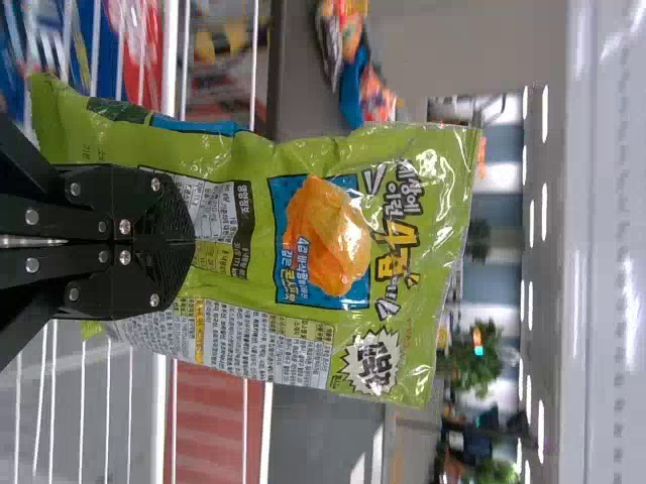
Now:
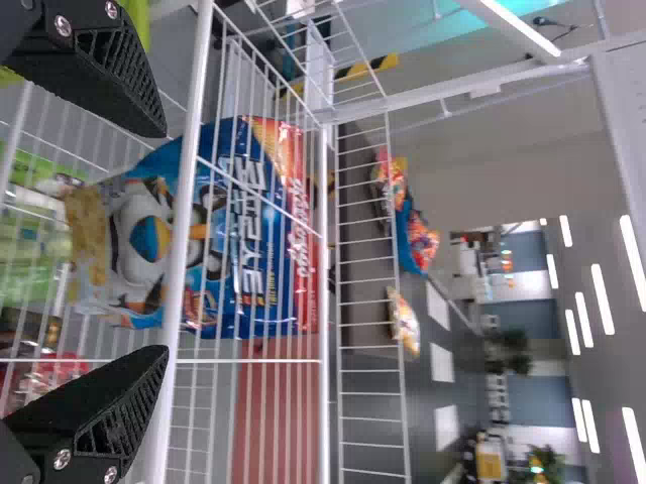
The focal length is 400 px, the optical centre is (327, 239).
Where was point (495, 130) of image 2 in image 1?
out of view
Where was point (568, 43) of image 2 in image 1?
out of view
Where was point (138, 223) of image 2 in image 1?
out of view
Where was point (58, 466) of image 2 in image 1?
on the gripper
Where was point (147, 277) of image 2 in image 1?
out of view
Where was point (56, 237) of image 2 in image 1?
out of view
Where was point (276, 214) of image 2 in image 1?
out of view
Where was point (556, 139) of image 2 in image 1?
out of view
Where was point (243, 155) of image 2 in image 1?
out of view
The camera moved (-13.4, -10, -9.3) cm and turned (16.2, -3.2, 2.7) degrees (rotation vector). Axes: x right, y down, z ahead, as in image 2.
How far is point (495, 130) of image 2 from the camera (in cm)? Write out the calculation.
Match in image 1: out of view, so can't triangulate
Depth ≈ 158.8 cm
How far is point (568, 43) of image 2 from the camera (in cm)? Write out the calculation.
Match in image 1: out of view, so can't triangulate
Depth ≈ 154.1 cm
